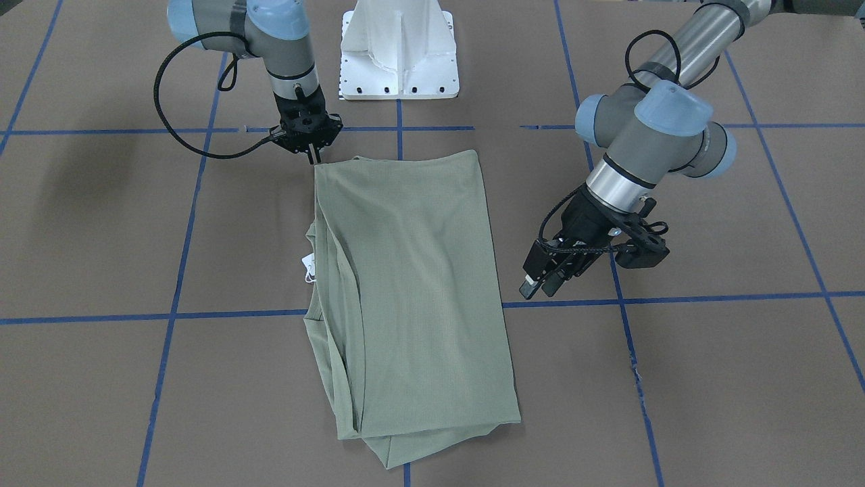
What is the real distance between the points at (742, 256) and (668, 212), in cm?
16.0
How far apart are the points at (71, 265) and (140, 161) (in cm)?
23.3
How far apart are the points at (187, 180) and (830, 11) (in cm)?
113.2
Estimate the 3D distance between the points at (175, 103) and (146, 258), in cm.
36.7
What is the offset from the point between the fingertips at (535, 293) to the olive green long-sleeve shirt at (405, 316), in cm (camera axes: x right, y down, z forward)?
-20.4, 5.0, 10.9
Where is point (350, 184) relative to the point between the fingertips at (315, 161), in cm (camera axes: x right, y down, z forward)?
7.0, 4.6, -0.4
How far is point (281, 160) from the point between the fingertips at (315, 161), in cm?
8.9
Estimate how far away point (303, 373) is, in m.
0.780
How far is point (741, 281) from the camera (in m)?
0.886
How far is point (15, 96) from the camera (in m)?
0.979
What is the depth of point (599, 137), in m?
0.710
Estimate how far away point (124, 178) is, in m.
0.919
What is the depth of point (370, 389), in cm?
76.2
